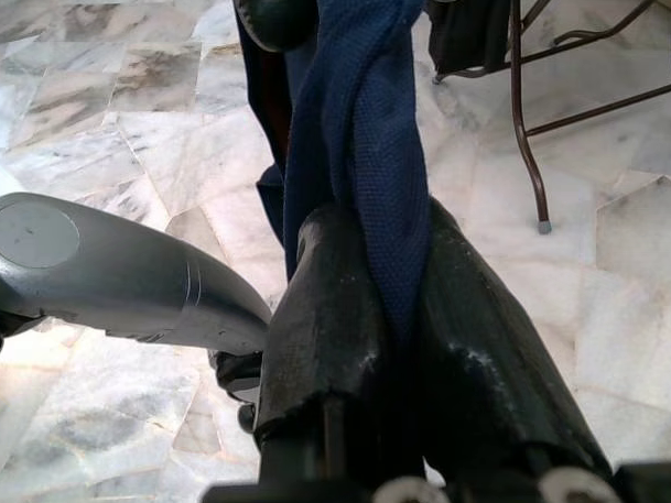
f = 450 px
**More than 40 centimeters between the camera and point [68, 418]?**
yes

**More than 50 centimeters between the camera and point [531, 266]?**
yes

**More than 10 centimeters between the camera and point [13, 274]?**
yes

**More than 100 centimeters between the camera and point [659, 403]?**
no

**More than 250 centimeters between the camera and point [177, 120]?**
no

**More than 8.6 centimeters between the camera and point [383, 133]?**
no

